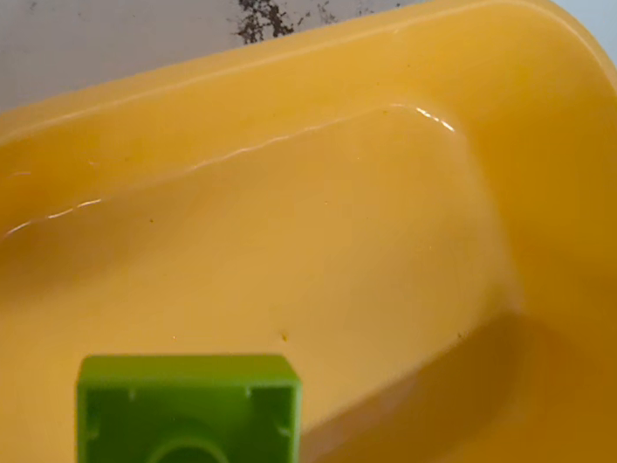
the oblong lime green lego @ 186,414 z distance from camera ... 0.080 m
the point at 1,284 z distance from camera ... 0.163 m
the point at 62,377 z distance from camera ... 0.171 m
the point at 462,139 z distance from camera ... 0.267 m
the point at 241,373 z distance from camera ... 0.083 m
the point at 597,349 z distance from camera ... 0.253 m
